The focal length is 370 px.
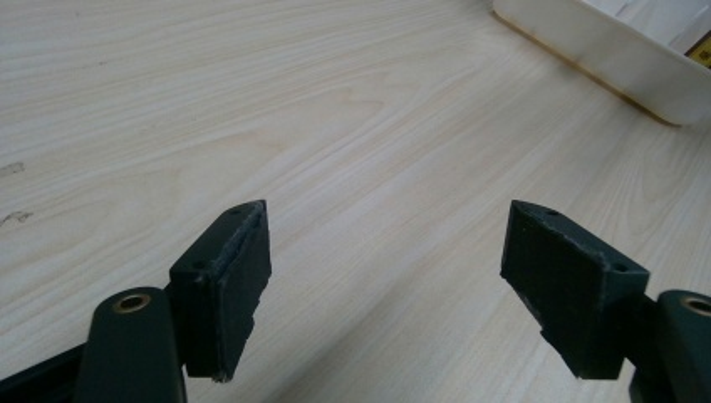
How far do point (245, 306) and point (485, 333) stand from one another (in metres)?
0.118

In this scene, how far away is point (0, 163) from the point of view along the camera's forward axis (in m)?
0.156

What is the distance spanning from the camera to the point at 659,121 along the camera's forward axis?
0.319 meters

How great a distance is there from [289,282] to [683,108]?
35.1cm

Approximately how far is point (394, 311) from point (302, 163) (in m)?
0.089

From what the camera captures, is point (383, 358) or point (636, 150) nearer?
point (383, 358)

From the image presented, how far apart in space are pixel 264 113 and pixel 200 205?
0.072 meters

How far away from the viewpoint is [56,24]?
0.702 ft

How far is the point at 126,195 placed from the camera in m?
0.160

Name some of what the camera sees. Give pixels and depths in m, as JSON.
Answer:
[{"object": "white bin", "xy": [619, 51], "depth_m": 0.305}]

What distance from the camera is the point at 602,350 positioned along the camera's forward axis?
7.1cm

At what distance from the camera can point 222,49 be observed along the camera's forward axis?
236mm

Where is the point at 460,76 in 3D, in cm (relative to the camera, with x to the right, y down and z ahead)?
(8.2, -9.9, 28.6)

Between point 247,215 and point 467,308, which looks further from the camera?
point 467,308

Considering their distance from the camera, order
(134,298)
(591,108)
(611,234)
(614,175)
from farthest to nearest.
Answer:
(591,108) > (614,175) > (611,234) > (134,298)

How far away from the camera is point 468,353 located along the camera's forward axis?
0.152 m

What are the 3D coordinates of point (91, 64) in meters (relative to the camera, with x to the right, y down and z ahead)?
(-0.148, -0.077, 0.202)

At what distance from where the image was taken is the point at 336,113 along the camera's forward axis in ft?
0.739
